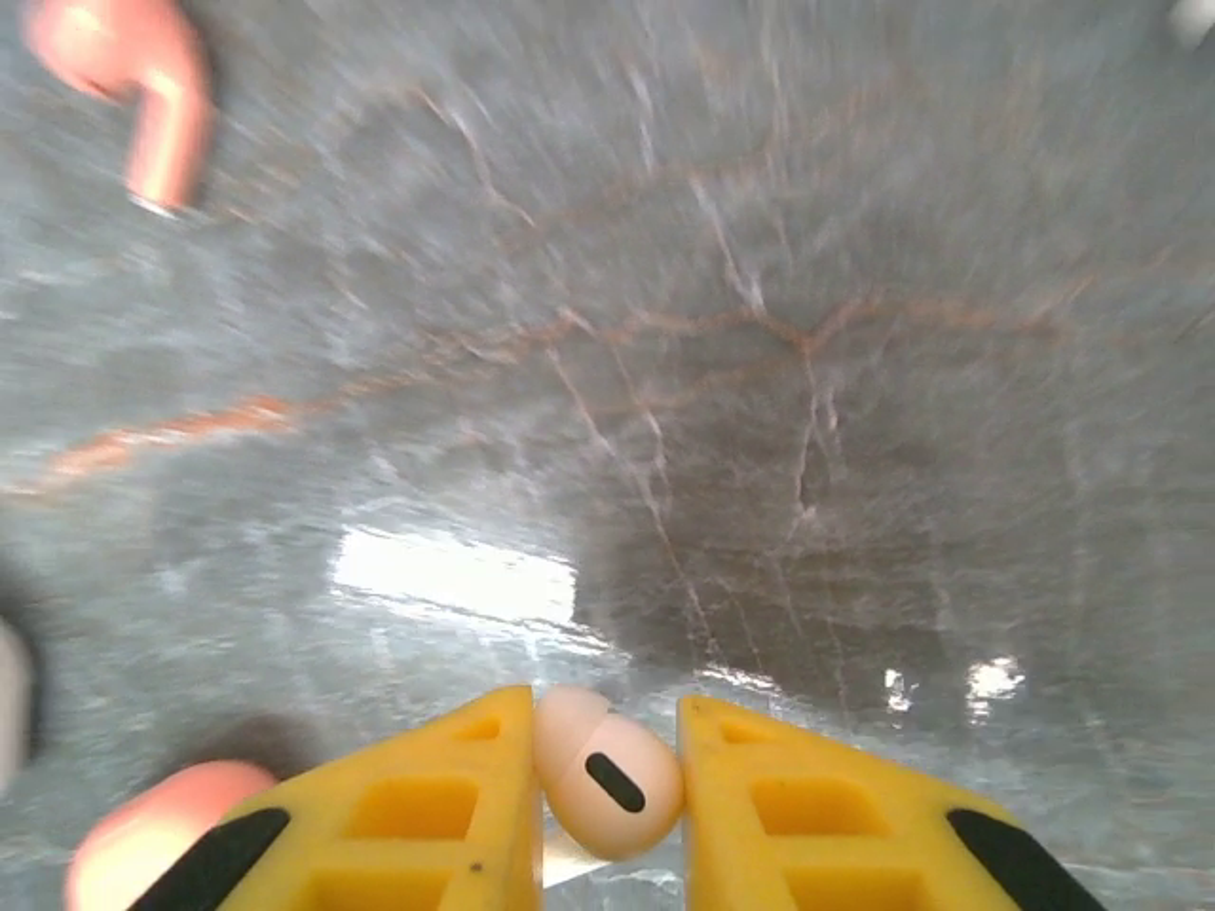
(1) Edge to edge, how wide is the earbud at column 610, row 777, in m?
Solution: 0.014 m
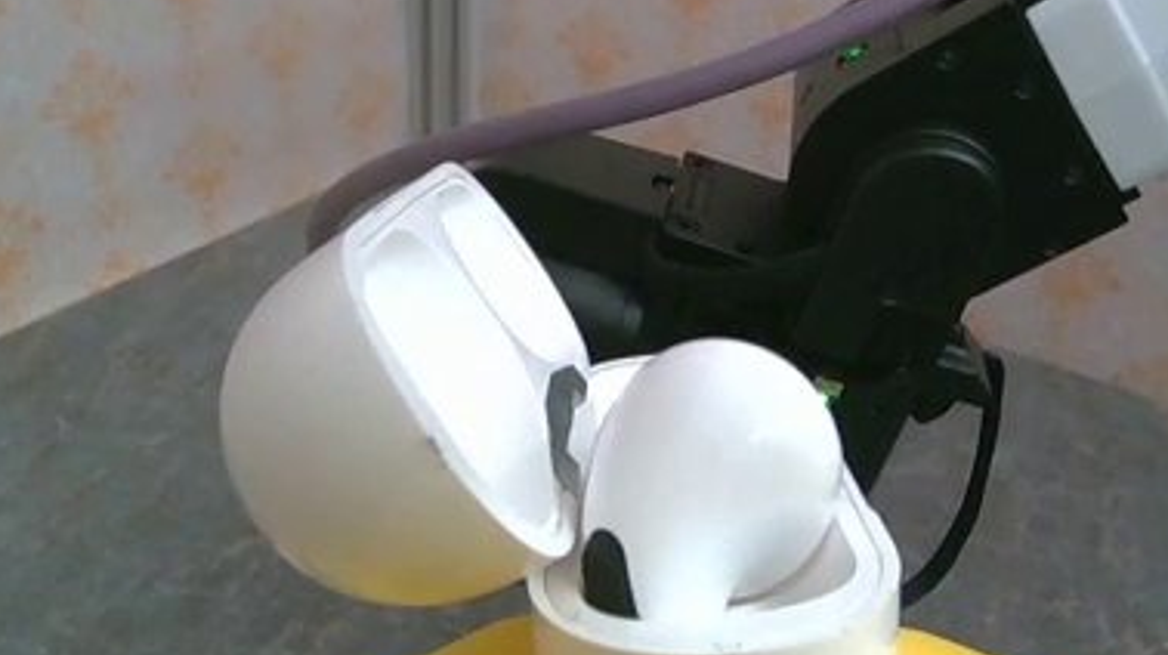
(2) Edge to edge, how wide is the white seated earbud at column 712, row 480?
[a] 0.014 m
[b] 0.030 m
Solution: a
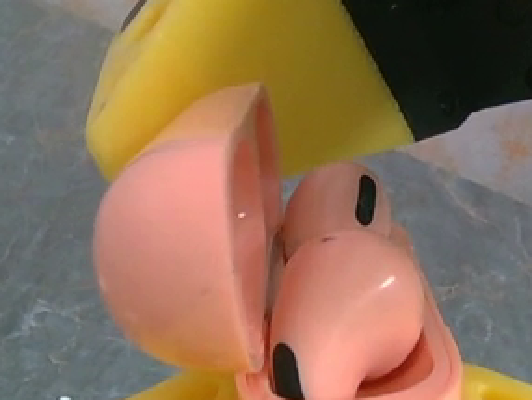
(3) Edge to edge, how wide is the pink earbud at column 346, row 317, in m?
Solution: 0.014 m
